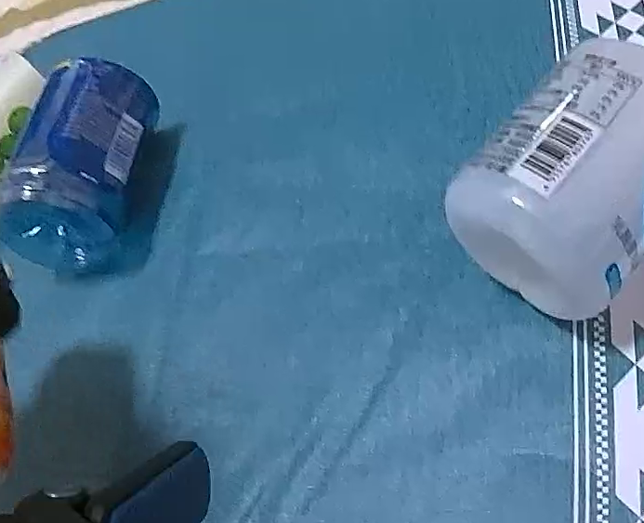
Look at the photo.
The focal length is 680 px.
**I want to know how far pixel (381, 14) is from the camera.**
334 mm

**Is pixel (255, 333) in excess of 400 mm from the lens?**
nope

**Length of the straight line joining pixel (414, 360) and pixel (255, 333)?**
68 mm

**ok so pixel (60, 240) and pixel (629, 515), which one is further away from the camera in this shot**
pixel (60, 240)

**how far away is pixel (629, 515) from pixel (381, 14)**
260 mm

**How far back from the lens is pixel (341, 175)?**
290 mm

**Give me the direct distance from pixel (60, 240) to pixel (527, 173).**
217 mm

